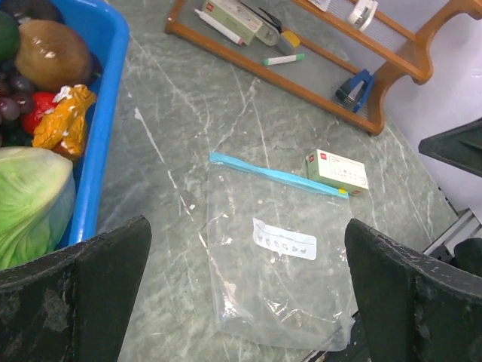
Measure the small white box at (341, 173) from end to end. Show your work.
Real span ≈ 12.3 cm
Endpoints: (305, 162), (367, 182)
Apparent span = √((367 − 305)² + (182 − 162)²) = 65 px
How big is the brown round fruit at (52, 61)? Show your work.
Real span ≈ 7.3 cm
Endpoints: (50, 90), (57, 23)
Apparent span = √((57 − 50)² + (90 − 23)²) = 67 px
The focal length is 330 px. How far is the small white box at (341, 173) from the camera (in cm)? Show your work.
Distance = focal length × real span ÷ apparent span = 330 × 12.3 ÷ 65 = 62.4 cm
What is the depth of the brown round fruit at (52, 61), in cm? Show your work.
Distance = focal length × real span ÷ apparent span = 330 × 7.3 ÷ 67 = 36.0 cm
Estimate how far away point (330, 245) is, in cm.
54.7
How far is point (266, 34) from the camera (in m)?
0.67
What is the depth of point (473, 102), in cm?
71.9
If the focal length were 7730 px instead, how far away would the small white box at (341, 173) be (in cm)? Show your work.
Distance = focal length × real span ÷ apparent span = 7730 × 12.3 ÷ 65 = 1462.8 cm
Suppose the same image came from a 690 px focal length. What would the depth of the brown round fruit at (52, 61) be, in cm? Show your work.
Distance = focal length × real span ÷ apparent span = 690 × 7.3 ÷ 67 = 75.2 cm
